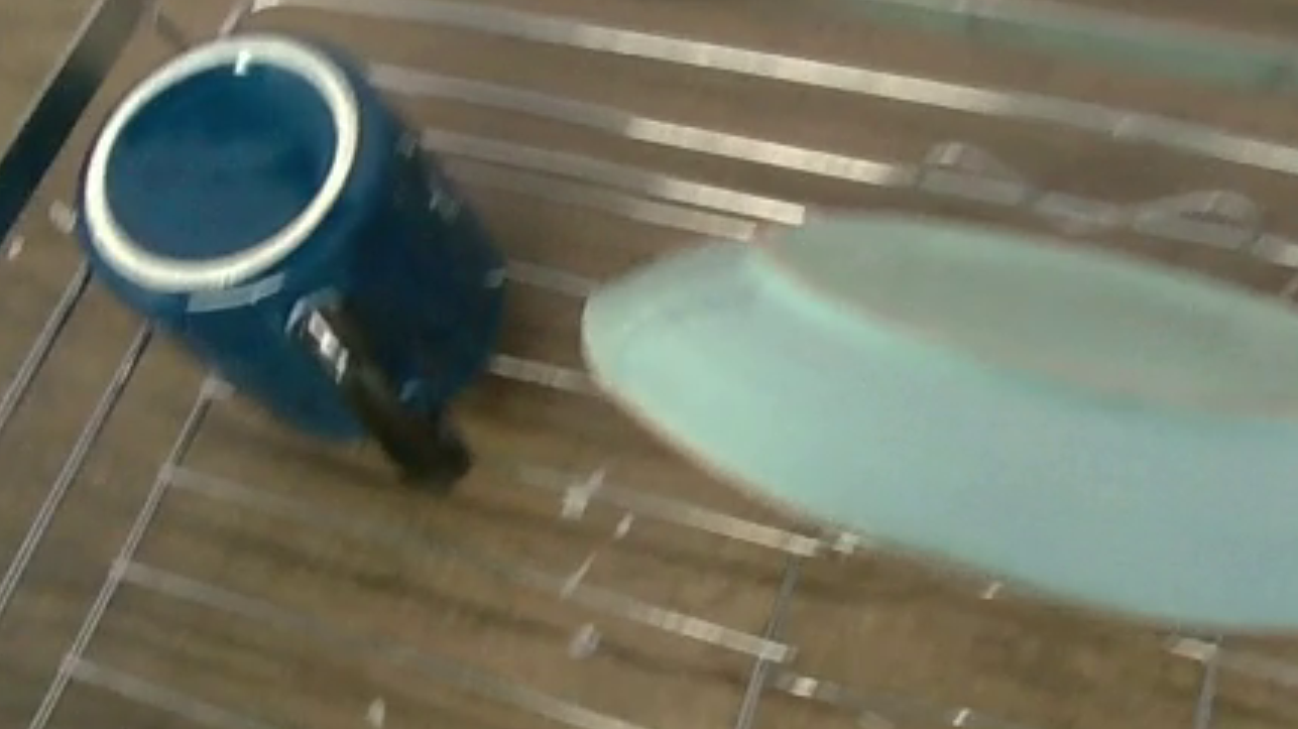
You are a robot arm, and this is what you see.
Q1. Which is the more distant of the dark blue mug and the mint-green plate?
A1. Farther: the dark blue mug

Q2. Check the length of the dark blue mug. Use cm.
A2. I'd put the dark blue mug at 12 cm.

Q3. What's the dark blue mug's width in cm?
A3. I'd put it at 8 cm.

